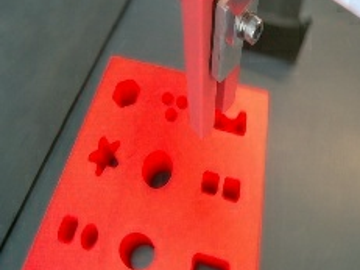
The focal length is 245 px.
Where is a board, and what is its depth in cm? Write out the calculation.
Position in the image: (94, 214)
Opposite edges: (61, 176), (261, 188)
Apparent size = sqrt((261 - 61)^2 + (188 - 176)^2) = 200 px
Real size: about 23.2 cm
Depth = focal length * real size / apparent size = 245 * 23.2 / 200 = 28.4 cm
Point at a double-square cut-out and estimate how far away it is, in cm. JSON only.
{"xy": [220, 186], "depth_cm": 27.7}
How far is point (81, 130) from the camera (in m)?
0.308
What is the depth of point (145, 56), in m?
0.425
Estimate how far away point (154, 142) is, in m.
0.300
